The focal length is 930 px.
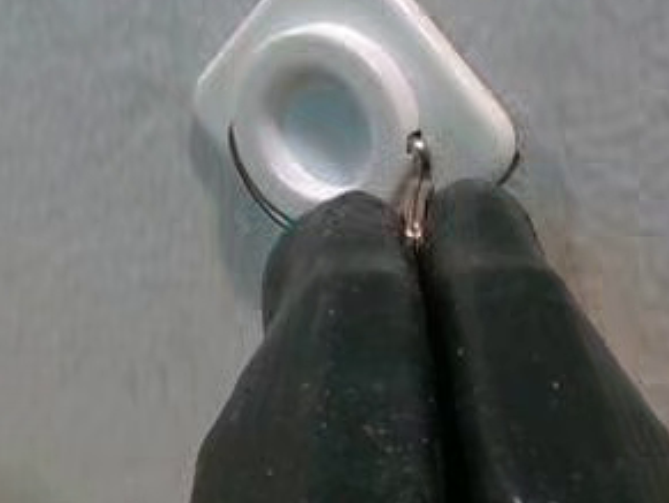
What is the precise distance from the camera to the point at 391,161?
0.123 m

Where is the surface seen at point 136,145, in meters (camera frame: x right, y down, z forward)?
(-0.035, -0.019, 0.162)

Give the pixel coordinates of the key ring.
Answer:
(412, 180)

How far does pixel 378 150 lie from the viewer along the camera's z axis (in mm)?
124

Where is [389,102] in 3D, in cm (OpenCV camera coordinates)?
(0.7, -2.0, 12.1)

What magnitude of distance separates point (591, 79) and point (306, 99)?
0.040 meters

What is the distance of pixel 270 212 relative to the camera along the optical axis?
0.140 m

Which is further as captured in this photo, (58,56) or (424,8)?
(58,56)

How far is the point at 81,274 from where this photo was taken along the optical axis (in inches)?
7.27

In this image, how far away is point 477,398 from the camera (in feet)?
0.214

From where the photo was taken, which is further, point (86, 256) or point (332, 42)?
point (86, 256)

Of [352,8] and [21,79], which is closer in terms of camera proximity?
[352,8]

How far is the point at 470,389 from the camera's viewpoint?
0.218ft

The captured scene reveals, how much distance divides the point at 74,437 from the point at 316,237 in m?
0.125

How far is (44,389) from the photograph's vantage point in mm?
206

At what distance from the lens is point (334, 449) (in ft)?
0.199

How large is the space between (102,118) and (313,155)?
5.3 centimetres
